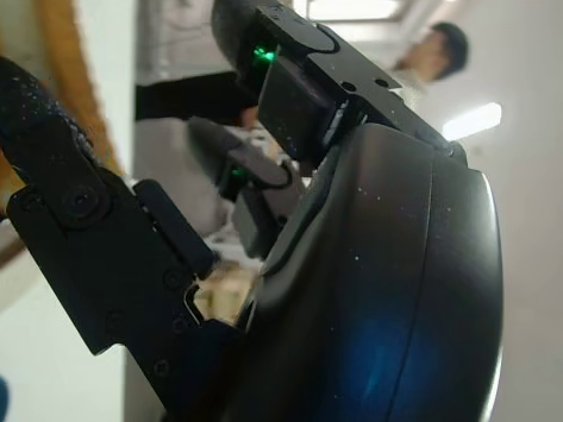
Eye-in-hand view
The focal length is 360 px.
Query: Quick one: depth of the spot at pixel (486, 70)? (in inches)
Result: 110.4
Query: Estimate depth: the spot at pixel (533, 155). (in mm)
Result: 2582
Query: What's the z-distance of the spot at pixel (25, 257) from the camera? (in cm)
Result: 13.0
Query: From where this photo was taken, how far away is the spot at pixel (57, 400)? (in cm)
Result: 41.5
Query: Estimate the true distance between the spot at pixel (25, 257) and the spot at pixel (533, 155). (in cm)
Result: 306.8
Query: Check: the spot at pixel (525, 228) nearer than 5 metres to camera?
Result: Yes.
